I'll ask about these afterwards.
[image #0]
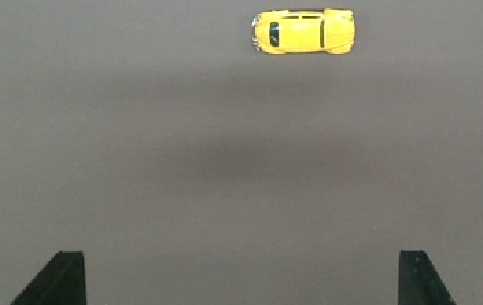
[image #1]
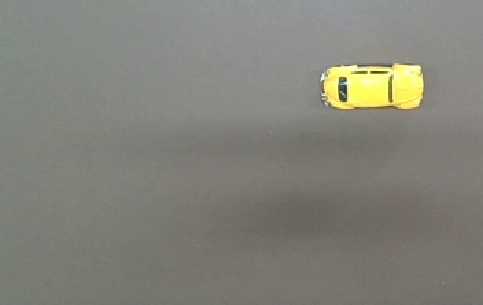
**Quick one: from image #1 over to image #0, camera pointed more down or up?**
Down.

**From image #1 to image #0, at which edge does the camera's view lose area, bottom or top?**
Top.

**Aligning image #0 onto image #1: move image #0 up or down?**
Down.

